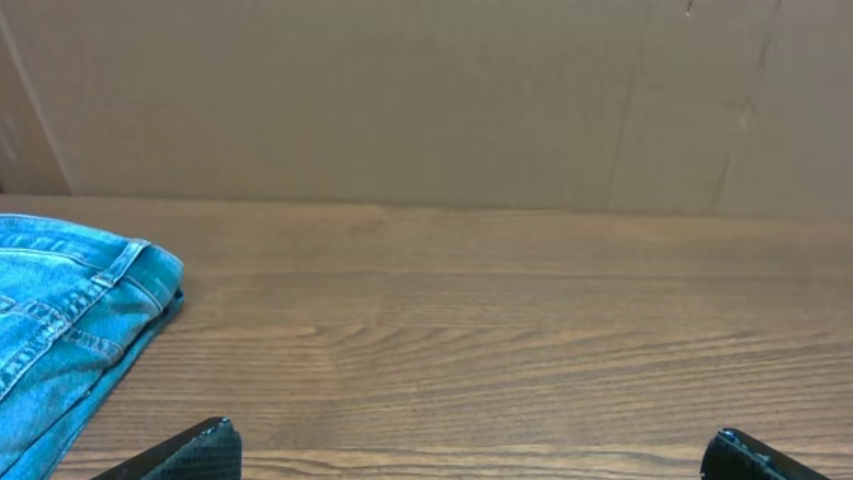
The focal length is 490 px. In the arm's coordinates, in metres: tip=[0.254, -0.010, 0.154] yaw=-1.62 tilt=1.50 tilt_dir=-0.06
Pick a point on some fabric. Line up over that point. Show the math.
Fabric: at (86, 295)
Where the gripper would land: below the image
Gap right in the image ≈ -0.244 m
Gap up in the image ≈ 0.198 m
Image right, in the arm's axes = (cos(yaw), sin(yaw)) = (cos(-1.62), sin(-1.62)) = (-0.049, -0.999)
Image up, in the arm's axes = (-sin(yaw), cos(yaw)) = (0.999, -0.049)
Move = gap right · image right + gap up · image up = -0.244 · (-0.049, -0.999) + 0.198 · (0.999, -0.049) = (0.210, 0.234) m
Goal = tip + move = (0.254, -0.010) + (0.210, 0.234) = (0.464, 0.224) m
Distance to move = √(0.210² + 0.234²) = 0.314 m
Lined up to begin with (within 0.02 m)? 0.314 ≥ 0.02, so no
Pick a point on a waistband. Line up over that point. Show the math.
Waistband: at (29, 233)
Where the gripper would land: below the image
Gap right in the image ≈ -0.309 m
Gap up in the image ≈ 0.245 m
Image right, in the arm's axes = (cos(yaw), sin(yaw)) = (cos(-1.62), sin(-1.62)) = (-0.049, -0.999)
Image up, in the arm's axes = (-sin(yaw), cos(yaw)) = (0.999, -0.049)
Move = gap right · image right + gap up · image up = -0.309 · (-0.049, -0.999) + 0.245 · (0.999, -0.049) = (0.260, 0.297) m
Goal = tip + move = (0.254, -0.010) + (0.260, 0.297) = (0.514, 0.287) m
Distance to move = √(0.260² + 0.297²) = 0.395 m
Lined up to begin with (within 0.02 m)? 0.395 ≥ 0.02, so no
